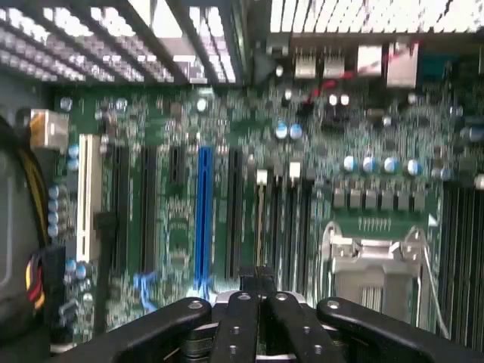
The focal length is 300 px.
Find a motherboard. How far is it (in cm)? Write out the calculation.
Location: (222, 181)
Endpoints: (49, 215), (440, 204)
Size in the image = sqrt((440 - 49)^2 + (215 - 204)^2) = 391 px
Real size ≈ 27.2 cm
Depth = focal length * real size / size in the image = 300 * 27.2 / 391 = 20.9 cm
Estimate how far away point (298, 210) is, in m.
0.204
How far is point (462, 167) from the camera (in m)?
0.194
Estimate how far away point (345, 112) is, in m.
0.196
